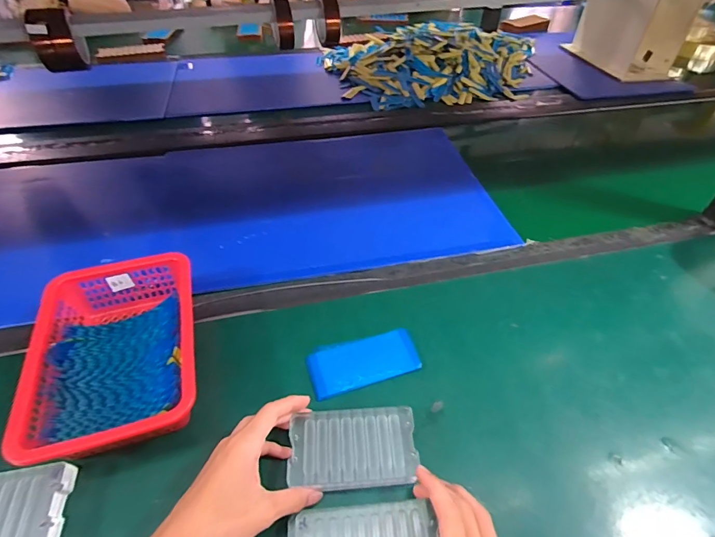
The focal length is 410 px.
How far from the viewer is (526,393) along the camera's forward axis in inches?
17.75

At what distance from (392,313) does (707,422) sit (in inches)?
14.27

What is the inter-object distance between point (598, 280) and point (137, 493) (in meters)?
0.61

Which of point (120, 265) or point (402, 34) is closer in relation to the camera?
point (120, 265)

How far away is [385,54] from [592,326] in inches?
34.36

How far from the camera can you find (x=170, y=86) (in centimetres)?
100.0

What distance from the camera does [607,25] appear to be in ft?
3.60

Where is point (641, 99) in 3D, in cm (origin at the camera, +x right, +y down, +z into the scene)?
(74.5, -44.1, 104.8)

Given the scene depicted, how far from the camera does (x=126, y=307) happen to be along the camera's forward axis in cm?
52.2

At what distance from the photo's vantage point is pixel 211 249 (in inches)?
23.53

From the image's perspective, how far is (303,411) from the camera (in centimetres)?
41.4

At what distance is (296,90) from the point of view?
1043 millimetres

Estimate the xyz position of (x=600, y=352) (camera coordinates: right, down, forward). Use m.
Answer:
(0.297, 0.103, 0.490)

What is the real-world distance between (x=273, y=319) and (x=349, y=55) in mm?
873

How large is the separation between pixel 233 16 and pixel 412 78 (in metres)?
0.75

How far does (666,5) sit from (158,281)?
137.5cm

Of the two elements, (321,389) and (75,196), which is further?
(75,196)

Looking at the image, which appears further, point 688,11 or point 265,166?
point 688,11

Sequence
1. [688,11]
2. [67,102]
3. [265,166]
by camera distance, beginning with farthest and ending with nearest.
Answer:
[688,11], [67,102], [265,166]

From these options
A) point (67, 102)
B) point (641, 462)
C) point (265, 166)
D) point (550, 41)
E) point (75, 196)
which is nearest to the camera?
point (641, 462)

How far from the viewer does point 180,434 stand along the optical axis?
0.42 meters

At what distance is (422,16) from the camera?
1.44 metres

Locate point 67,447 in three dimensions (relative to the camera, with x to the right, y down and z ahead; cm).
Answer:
(-24.0, 14.8, 34.4)
